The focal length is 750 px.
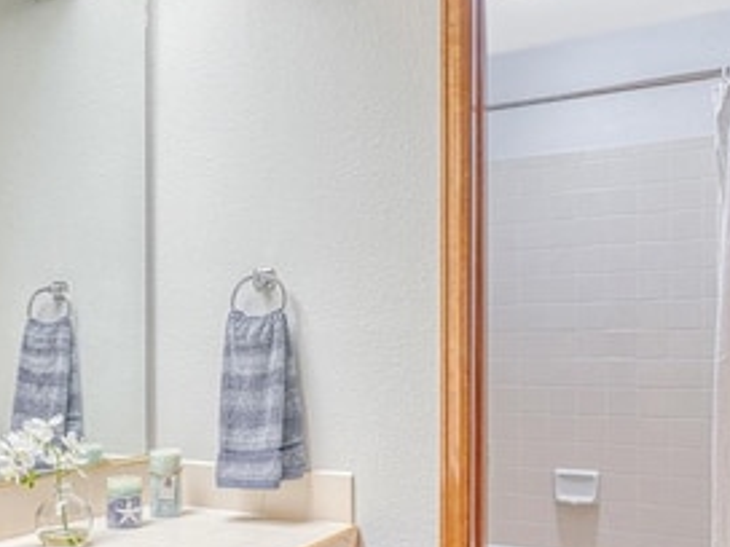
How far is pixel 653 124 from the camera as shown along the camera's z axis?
3051 mm

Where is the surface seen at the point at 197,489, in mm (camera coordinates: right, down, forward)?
(-431, 553, 1837)

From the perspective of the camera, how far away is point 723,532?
2.29 m

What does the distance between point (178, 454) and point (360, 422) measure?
464 mm

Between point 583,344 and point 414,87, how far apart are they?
1.69 m

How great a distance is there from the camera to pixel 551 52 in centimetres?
323

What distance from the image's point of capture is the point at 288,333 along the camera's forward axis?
1769mm

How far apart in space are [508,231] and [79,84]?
6.36 ft

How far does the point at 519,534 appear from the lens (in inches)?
120

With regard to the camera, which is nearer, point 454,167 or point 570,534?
point 454,167

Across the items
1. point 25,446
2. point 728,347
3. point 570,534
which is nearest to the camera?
point 25,446

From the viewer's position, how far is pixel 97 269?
1.83 metres

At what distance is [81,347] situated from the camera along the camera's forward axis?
1.75 metres

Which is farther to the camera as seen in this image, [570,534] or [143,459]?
[570,534]

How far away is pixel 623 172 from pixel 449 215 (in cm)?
167

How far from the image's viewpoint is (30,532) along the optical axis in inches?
60.0

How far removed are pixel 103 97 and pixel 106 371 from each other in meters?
0.69

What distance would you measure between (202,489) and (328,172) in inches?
33.2

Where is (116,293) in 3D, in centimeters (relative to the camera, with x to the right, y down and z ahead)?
(-64, 6, 187)

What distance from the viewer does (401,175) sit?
1712 mm

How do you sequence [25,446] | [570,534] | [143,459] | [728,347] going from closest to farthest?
[25,446] → [143,459] → [728,347] → [570,534]

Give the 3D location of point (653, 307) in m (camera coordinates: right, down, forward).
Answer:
(1.09, 0.14, 2.96)

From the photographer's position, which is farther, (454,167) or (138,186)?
(138,186)
